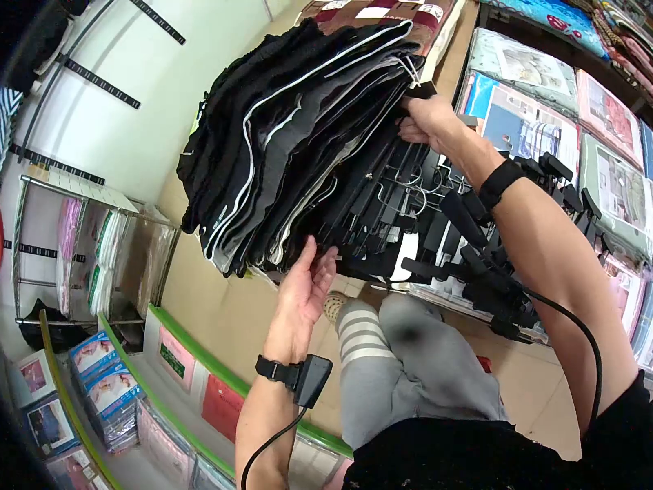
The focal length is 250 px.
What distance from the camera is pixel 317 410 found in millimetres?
951

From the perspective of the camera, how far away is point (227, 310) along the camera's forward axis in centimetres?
116.2

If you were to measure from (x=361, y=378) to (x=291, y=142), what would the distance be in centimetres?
47.9

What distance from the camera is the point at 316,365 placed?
0.931 feet

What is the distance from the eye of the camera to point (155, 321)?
1209 millimetres

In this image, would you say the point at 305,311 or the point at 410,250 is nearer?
the point at 305,311

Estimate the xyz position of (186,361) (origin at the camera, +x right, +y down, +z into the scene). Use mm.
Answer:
(-755, 611, 1075)

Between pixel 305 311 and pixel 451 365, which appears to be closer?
pixel 305 311

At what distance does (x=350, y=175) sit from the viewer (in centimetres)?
38.9

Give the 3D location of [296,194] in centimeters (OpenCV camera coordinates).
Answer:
(-3.7, -6.2, 30.5)

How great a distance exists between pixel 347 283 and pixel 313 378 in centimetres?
83.8

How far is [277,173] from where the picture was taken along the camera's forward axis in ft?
0.893

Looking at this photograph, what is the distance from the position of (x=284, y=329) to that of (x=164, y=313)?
1.370 meters

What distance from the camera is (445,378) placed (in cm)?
42.0

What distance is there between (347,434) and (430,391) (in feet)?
0.679

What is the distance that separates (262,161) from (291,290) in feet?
0.570

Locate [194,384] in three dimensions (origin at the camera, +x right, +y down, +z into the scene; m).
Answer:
(-0.715, 0.724, 1.040)

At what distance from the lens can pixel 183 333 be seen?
1.182 metres

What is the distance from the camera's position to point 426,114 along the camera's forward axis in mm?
273

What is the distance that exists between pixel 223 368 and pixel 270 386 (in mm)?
990
